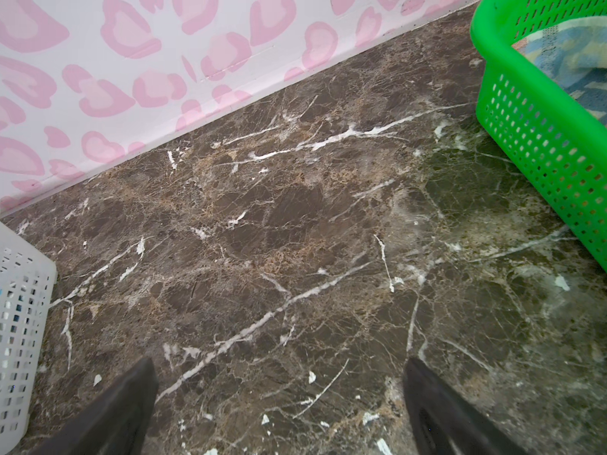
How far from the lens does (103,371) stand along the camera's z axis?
254mm

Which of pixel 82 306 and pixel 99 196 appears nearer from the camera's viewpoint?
pixel 82 306

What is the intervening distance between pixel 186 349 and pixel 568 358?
319 millimetres

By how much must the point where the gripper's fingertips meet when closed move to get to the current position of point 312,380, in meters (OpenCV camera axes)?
(0.018, 0.075, 0.133)

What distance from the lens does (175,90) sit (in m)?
0.363

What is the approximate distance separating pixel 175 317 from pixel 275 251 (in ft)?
0.419

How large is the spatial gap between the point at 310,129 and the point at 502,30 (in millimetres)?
197

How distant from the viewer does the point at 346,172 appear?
30.5 cm

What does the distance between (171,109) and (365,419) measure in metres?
0.442

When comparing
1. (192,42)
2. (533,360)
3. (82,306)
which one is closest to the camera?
(533,360)

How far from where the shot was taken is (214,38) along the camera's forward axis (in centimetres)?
33.1

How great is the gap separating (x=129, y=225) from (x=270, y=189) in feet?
0.661

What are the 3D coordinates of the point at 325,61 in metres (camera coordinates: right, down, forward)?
(0.031, -0.236, 0.392)

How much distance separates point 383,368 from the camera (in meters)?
0.224

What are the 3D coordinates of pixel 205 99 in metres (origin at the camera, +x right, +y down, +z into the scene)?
(-0.157, -0.189, 0.390)

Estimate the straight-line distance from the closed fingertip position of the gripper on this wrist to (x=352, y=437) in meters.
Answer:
0.163

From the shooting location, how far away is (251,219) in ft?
0.986

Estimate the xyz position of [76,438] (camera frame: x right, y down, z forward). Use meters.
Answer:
(-0.055, 0.048, 0.056)

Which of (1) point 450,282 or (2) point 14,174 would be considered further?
(2) point 14,174

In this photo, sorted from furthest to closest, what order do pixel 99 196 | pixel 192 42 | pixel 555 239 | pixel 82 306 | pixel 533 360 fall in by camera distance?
pixel 99 196 > pixel 192 42 > pixel 82 306 > pixel 555 239 > pixel 533 360

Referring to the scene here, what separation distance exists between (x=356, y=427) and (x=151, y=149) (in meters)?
0.423

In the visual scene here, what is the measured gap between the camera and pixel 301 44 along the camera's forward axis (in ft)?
1.245

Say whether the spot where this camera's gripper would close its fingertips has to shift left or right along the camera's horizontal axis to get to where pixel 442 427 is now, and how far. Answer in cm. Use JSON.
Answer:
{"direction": "right", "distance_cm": 5.0}

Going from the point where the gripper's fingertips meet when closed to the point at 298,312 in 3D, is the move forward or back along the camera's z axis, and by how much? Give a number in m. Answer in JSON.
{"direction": "forward", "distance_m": 0.157}

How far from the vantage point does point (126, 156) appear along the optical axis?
1.264 feet

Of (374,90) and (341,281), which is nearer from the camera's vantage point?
(341,281)

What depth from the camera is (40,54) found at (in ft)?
0.894
